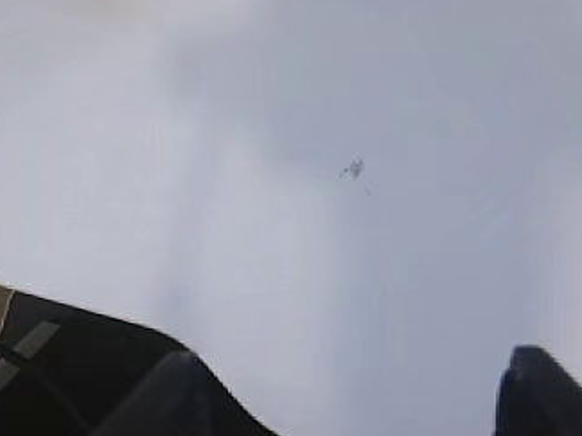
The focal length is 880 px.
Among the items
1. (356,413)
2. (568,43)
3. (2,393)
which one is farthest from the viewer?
(2,393)

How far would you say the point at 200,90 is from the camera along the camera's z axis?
12.32 inches

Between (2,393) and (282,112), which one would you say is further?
(2,393)

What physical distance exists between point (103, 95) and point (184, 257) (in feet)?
0.214

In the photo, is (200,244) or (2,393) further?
(2,393)

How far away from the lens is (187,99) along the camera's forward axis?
314mm

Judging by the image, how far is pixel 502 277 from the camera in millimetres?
289

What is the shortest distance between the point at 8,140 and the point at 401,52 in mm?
148

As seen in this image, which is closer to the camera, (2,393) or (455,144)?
(455,144)

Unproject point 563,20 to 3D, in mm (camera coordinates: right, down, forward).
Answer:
(89, -64, 281)

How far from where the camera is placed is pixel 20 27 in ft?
1.078

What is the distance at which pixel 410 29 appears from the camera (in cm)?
29.3

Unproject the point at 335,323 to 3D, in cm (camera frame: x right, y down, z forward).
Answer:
(1.5, 3.6, 30.4)

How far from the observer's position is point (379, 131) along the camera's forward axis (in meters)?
0.298

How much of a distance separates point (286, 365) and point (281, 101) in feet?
0.301

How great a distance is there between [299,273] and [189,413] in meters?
0.203

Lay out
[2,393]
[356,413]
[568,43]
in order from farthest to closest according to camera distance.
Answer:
[2,393] → [356,413] → [568,43]

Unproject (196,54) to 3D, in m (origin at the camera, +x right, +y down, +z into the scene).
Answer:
(-0.033, -0.058, 0.313)

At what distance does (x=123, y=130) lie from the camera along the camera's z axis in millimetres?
320

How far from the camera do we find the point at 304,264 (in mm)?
306

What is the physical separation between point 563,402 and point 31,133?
0.877 feet

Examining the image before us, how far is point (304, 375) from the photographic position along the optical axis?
0.308 m

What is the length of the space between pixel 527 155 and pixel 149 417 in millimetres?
213
